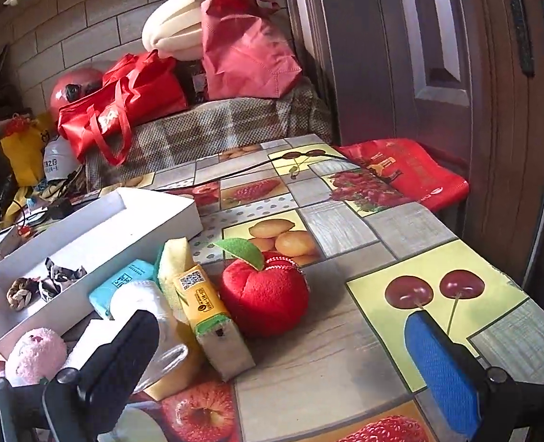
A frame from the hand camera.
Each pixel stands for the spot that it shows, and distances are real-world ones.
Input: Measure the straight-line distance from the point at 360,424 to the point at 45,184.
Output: Straight-line distance, the point at 360,424 to the point at 45,184: 45.7 in.
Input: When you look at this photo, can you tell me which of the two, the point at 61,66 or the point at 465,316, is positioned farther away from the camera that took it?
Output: Seen from the camera, of the point at 61,66 and the point at 465,316 the further one is the point at 61,66.
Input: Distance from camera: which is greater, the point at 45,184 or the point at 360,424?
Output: In this photo, of the point at 45,184 and the point at 360,424, the more distant one is the point at 45,184.
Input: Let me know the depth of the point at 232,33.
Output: In this image, the depth of the point at 232,33 is roughly 26.6 in.
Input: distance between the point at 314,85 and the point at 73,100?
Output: The direct distance between the point at 314,85 and the point at 73,100 works out to 31.1 in.
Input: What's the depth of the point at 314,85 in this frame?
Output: The depth at the point at 314,85 is 32.9 in.
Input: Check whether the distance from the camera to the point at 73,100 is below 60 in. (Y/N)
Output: Y
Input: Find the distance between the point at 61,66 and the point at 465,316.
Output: The point at 61,66 and the point at 465,316 are 56.6 in apart.
